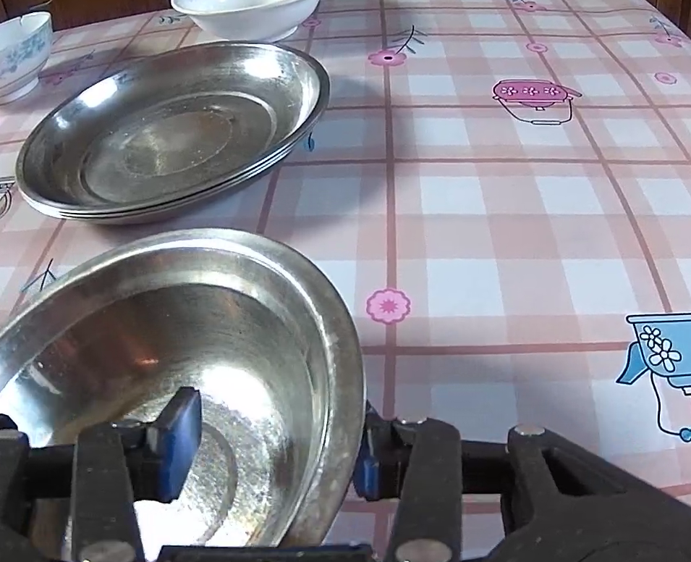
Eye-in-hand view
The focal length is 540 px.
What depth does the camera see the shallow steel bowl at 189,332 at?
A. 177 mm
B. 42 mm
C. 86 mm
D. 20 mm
A

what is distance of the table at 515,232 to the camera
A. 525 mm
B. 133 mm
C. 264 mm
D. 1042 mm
C

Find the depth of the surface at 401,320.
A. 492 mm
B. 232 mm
B

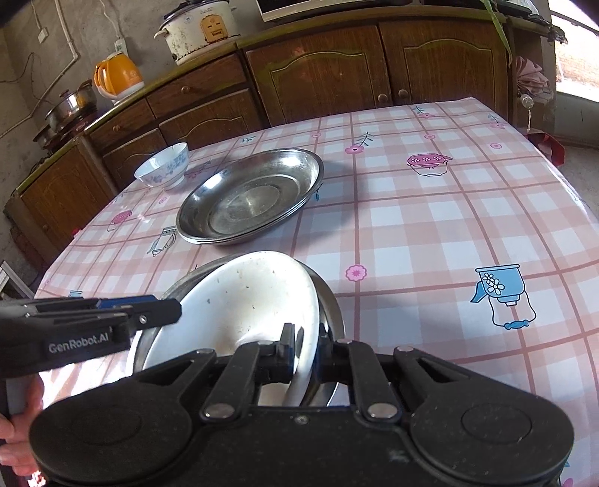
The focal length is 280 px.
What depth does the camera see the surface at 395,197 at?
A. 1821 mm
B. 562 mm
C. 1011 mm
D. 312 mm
D

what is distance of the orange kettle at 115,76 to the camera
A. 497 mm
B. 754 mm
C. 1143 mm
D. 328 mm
B

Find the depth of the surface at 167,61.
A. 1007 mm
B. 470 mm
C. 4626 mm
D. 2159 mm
A

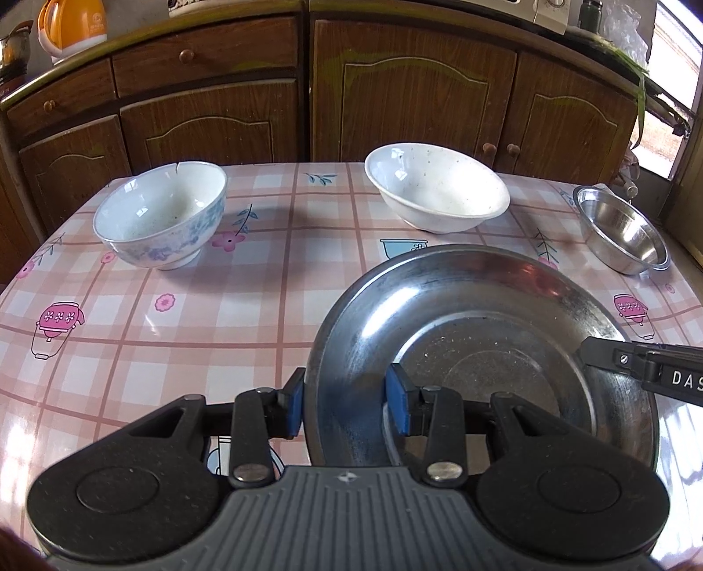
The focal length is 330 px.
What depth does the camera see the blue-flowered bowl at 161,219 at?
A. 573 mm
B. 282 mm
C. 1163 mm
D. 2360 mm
B

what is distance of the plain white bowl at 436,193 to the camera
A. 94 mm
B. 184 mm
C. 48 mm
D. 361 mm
D

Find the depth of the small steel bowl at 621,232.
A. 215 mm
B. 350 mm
B

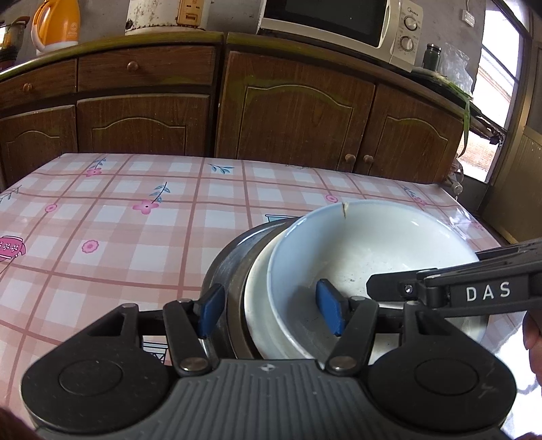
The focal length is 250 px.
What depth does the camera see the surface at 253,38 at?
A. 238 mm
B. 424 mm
B

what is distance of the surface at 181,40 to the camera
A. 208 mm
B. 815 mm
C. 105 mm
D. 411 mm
D

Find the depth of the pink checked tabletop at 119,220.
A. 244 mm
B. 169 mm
A

